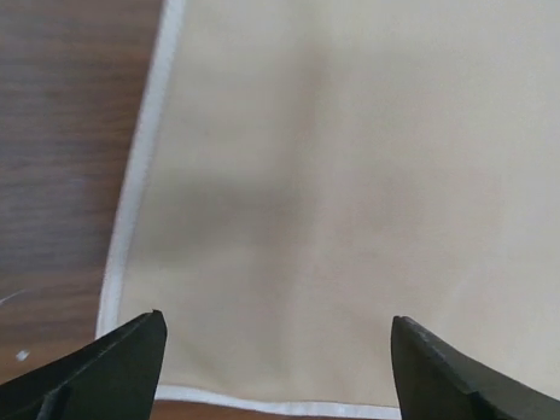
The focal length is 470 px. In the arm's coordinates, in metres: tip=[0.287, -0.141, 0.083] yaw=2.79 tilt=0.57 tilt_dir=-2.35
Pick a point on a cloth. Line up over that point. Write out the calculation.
Cloth: pixel (432, 139)
Where the gripper would land: (242, 253)
Offset right in the image: about 0.091 m
Offset up in the image: about 0.049 m
Image right, in the arm's axes = (cos(yaw), sin(yaw)) = (cos(2.79), sin(2.79)) = (-0.939, 0.344)
Image up, in the arm's axes = (-sin(yaw), cos(yaw)) = (-0.344, -0.939)
Move = offset right * image right + offset up * image up = 0.091 * (-0.939, 0.344) + 0.049 * (-0.344, -0.939) = (-0.102, -0.015) m
Goal = tip + move = (0.287, -0.141) + (-0.102, -0.015) = (0.185, -0.156) m
Length of the move = sqrt((-0.102)^2 + (-0.015)^2) = 0.103 m
Lined up to begin with (within 0.02 m)? 0.103 >= 0.02, so no
